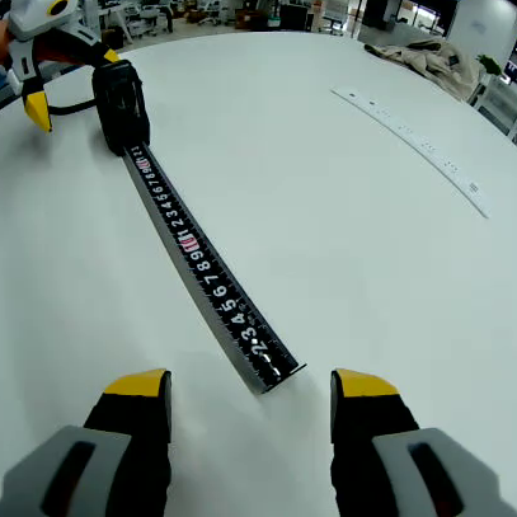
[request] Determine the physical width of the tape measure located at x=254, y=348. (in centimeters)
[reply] ~2.9 cm.
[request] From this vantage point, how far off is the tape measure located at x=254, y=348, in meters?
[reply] ~0.136 m.
